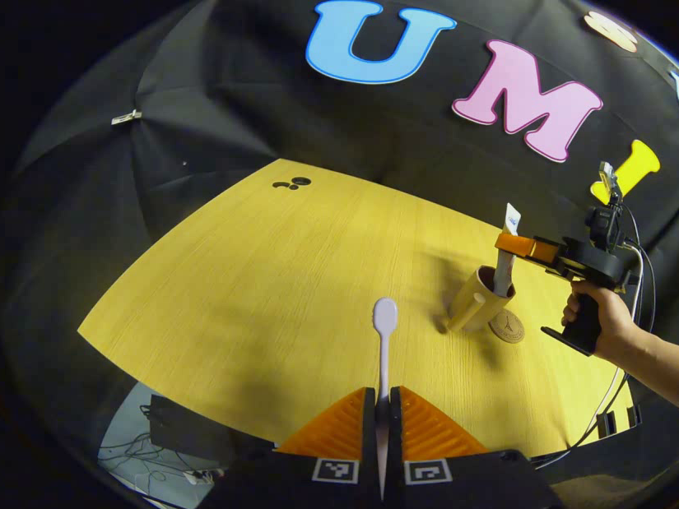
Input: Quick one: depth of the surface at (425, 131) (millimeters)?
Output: 582 millimetres.
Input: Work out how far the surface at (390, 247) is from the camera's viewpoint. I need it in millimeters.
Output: 527 millimetres.
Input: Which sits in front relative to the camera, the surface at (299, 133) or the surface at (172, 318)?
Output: The surface at (172, 318).
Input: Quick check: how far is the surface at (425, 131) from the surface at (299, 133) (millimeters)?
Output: 347 millimetres.
